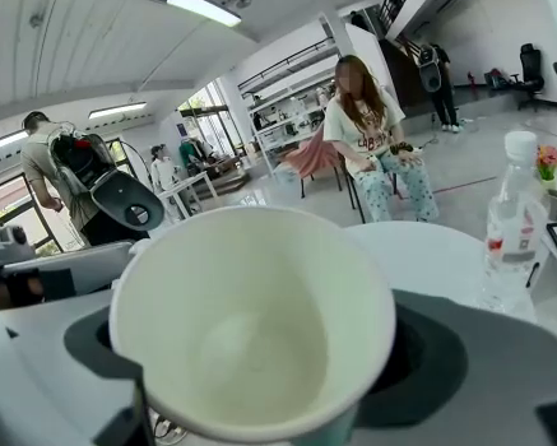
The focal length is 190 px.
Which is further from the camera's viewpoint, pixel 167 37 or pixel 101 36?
pixel 167 37

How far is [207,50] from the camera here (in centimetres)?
243.8

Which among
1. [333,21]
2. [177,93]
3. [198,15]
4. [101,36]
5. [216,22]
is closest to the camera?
[101,36]

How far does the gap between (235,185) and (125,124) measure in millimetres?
3354

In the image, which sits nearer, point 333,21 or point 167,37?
point 167,37

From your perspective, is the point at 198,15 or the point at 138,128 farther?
the point at 138,128

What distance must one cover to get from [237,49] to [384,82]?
12.758 ft

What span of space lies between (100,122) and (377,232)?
5388 millimetres

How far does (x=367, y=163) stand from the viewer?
41.17 inches

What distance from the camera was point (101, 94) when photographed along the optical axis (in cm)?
181.9

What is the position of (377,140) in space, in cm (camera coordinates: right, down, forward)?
(64.9, -50.0, 110.9)

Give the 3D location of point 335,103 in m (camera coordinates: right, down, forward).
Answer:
(0.394, -0.753, 1.090)

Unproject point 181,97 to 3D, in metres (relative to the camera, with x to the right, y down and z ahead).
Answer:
(-2.301, -3.019, 3.645)

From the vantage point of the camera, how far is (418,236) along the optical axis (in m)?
0.374

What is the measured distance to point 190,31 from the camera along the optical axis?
5.733 feet

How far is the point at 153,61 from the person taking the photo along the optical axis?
6.604 ft

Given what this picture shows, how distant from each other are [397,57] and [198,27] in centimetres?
508.0

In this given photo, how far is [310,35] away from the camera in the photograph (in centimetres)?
533.7

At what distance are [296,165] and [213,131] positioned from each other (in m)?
4.162

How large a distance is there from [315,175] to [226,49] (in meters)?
2.980

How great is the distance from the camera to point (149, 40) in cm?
150.0

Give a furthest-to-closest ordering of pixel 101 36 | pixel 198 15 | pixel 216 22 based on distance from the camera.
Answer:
pixel 216 22 > pixel 198 15 > pixel 101 36

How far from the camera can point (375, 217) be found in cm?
111.2
